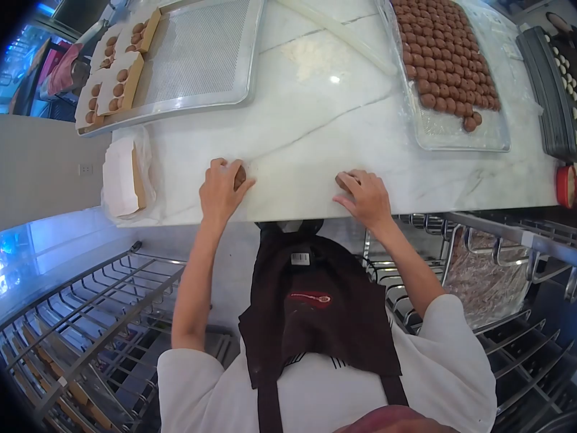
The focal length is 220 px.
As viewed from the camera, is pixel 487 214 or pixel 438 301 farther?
pixel 487 214

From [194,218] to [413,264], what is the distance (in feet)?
1.690

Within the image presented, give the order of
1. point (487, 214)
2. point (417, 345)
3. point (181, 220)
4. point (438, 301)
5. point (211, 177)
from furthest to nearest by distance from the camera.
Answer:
point (487, 214), point (181, 220), point (211, 177), point (438, 301), point (417, 345)

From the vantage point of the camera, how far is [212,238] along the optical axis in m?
0.399

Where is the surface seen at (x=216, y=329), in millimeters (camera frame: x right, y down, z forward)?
(-233, 352, 606)

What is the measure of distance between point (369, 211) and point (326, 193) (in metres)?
0.106

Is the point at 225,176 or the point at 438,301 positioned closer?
the point at 438,301

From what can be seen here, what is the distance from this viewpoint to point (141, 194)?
438 millimetres

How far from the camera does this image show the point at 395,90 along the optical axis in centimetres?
43.7

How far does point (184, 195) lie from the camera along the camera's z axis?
0.519 m

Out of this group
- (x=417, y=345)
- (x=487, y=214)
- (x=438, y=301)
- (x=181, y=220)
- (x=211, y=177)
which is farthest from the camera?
(x=487, y=214)

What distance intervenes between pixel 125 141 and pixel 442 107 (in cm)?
80.8

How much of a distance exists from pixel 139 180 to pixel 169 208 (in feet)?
0.370

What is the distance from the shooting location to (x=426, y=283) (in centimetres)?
34.7

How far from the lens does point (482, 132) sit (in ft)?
1.390

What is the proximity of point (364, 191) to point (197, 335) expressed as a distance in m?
0.426

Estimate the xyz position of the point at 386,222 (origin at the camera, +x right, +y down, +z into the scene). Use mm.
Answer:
(192, 12, 407)

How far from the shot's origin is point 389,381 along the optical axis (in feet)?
0.568

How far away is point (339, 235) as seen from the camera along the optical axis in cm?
134.1

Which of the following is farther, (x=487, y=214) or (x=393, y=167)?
(x=487, y=214)

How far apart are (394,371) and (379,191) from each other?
1.071 ft

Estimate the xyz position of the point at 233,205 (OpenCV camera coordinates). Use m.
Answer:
(-0.114, -0.023, 0.448)

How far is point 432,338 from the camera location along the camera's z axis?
0.725ft
